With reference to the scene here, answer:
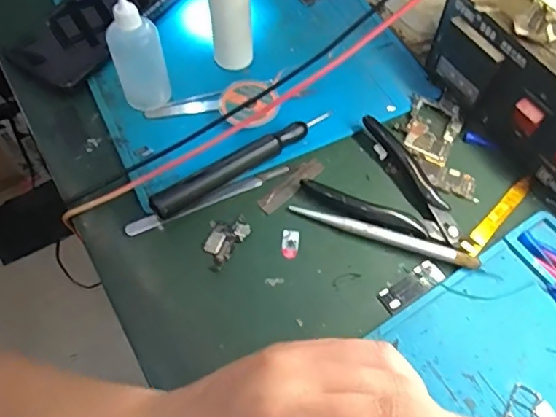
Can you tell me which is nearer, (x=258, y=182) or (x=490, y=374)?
(x=490, y=374)

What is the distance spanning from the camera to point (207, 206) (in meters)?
0.359

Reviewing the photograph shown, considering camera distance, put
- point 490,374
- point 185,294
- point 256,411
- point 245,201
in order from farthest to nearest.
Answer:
point 245,201, point 185,294, point 490,374, point 256,411

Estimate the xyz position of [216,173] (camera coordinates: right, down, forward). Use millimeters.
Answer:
(-42, -24, 356)

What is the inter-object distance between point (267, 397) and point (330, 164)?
21.9 cm

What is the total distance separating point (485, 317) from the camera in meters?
0.319

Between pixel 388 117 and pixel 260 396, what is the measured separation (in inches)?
10.59

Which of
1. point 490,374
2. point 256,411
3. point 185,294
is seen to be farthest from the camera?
point 185,294

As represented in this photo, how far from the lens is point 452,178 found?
37.0 cm

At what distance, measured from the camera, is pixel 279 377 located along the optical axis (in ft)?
0.647

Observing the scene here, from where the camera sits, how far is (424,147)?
38.3 cm

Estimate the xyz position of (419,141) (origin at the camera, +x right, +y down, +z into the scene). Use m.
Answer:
(0.106, -0.050, 0.385)

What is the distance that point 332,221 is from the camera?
35.0 cm

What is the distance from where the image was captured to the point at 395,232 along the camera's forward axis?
13.56 inches

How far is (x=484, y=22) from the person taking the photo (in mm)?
340

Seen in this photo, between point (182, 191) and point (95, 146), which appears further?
point (95, 146)

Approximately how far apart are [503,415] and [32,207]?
111.9cm

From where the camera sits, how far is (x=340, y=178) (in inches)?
14.62

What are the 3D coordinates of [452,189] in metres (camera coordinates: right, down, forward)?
(0.124, -0.013, 0.366)

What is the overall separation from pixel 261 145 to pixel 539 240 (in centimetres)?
19.9

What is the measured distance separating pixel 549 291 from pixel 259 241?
7.46 inches
